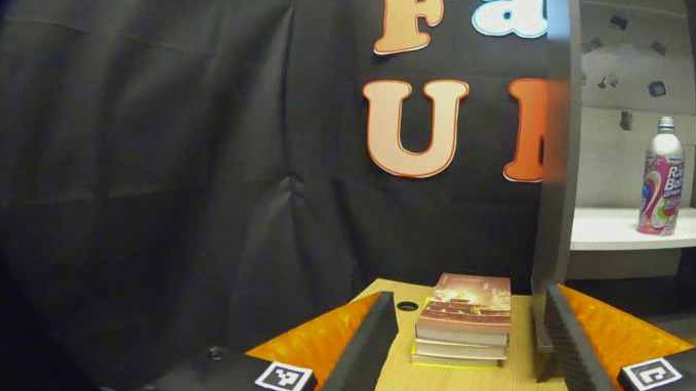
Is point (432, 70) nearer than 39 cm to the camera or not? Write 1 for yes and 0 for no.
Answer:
0
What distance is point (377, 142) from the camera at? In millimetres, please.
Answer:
919 mm.
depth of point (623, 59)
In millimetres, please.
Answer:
Somewhere near 447 mm.
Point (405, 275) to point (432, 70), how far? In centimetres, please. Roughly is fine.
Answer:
The distance is about 69 cm.
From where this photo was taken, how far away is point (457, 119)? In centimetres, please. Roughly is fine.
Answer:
Estimated at 80 cm.
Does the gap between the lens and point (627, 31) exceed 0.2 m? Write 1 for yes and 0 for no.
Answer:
1
